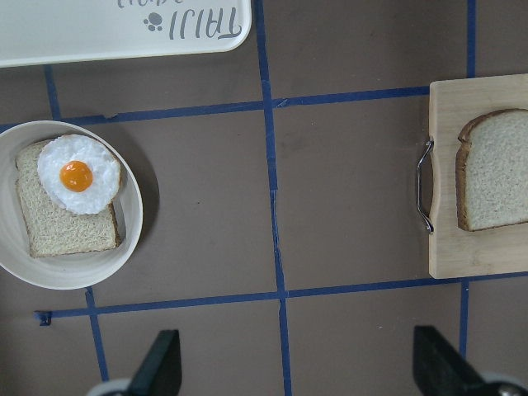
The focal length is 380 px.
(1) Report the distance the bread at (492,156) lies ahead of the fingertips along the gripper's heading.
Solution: 287 mm
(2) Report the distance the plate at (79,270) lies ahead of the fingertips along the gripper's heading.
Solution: 303 mm
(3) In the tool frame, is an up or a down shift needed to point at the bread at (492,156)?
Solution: Up
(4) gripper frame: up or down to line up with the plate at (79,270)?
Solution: Down
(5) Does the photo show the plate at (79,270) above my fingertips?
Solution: Yes
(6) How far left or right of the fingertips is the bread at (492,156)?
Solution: 245 mm right
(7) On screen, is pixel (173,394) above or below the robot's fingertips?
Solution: Below
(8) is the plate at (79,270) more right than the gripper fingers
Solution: No
